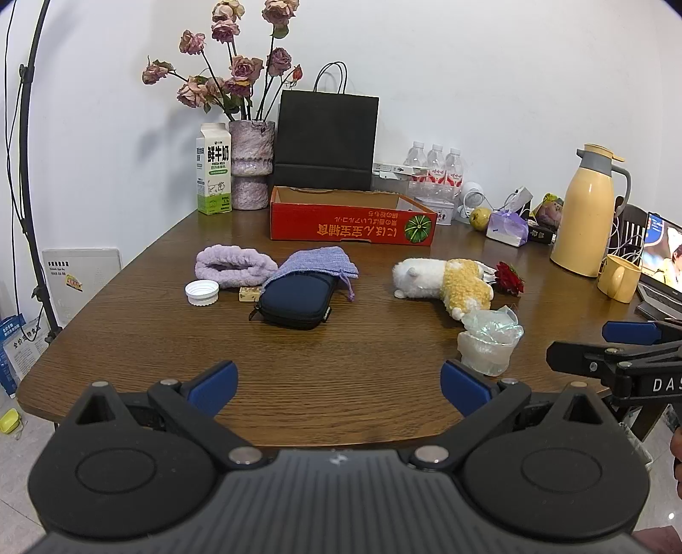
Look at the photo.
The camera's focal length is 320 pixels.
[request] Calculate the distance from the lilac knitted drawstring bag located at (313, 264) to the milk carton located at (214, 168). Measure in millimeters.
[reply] 492mm
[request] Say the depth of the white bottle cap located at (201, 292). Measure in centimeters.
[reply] 34.2cm
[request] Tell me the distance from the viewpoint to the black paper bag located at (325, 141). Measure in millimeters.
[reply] 752mm
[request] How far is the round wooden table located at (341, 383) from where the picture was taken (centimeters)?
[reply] 25.6cm
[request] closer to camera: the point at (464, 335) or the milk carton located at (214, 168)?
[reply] the point at (464, 335)
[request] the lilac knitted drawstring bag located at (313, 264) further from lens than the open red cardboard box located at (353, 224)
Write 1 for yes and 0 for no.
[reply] 0
